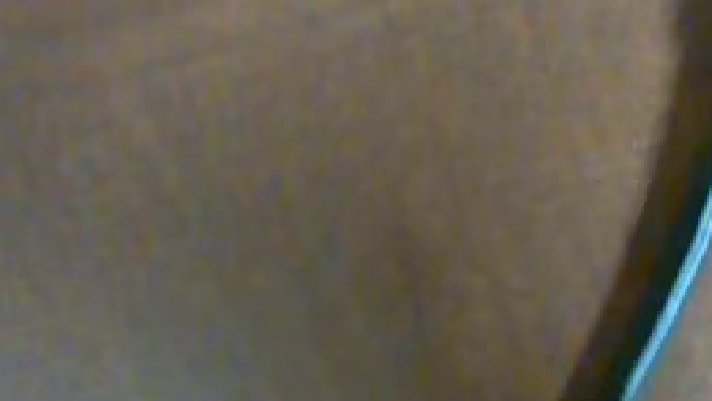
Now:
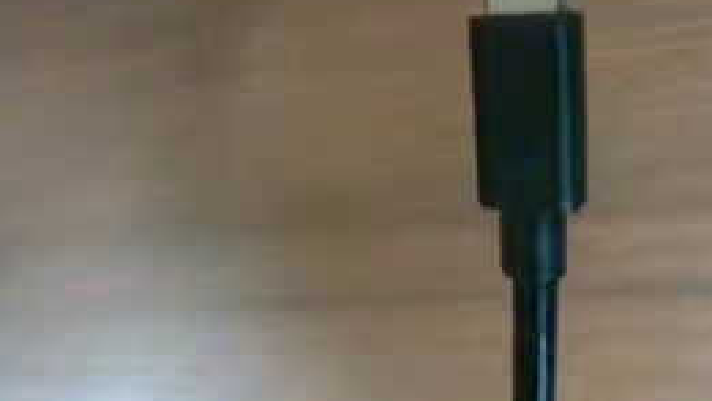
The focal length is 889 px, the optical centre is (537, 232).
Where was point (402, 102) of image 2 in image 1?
out of view
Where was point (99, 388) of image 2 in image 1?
out of view
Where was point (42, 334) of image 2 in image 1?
out of view
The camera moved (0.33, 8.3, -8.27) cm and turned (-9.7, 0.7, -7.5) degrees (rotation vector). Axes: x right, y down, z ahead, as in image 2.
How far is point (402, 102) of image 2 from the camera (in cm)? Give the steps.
Match in image 1: out of view, so can't triangulate
Estimated depth ≈ 20.1 cm
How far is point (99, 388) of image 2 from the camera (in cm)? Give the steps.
Match in image 1: out of view, so can't triangulate
Estimated depth ≈ 23.4 cm
